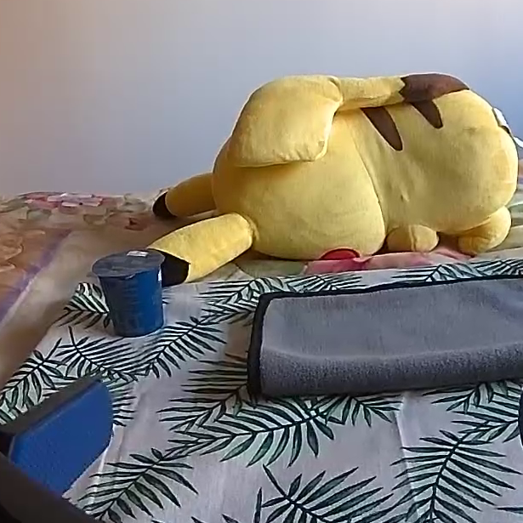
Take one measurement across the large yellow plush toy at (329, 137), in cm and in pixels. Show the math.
Actual size ≈ 21.4 cm
Endpoints: (324, 77), (340, 247)
Apparent size = √((340 − 324)² + (247 − 77)²) = 171 px
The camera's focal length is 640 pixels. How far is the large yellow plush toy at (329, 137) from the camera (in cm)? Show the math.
Depth = focal length × actual size ÷ apparent size = 640 × 21.4 ÷ 171 = 80.1 cm
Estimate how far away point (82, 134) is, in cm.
181.9
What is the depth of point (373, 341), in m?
0.522
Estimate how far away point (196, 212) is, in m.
0.924
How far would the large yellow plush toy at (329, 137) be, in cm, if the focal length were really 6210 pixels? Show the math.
Depth = focal length × actual size ÷ apparent size = 6210 × 21.4 ÷ 171 = 777.2 cm
